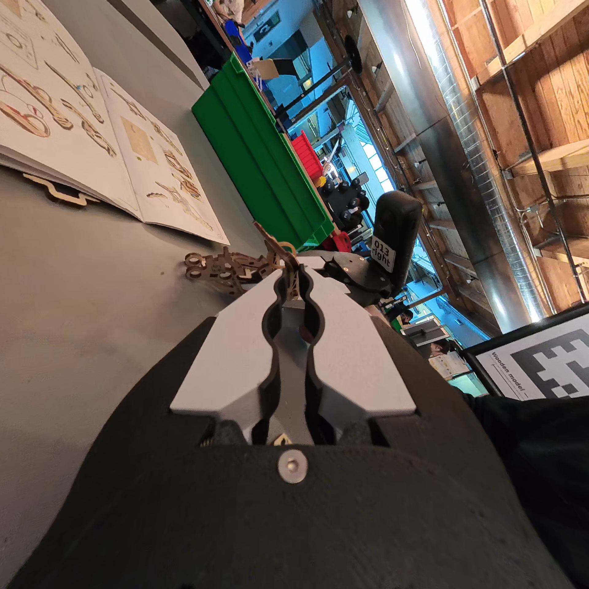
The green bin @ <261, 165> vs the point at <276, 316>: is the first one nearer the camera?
no

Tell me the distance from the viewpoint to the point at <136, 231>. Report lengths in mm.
166 millimetres

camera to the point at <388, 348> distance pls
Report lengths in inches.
3.2 inches

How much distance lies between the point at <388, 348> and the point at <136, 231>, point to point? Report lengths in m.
0.172 metres

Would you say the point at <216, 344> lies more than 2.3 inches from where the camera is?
yes

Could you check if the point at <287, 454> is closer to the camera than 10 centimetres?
yes

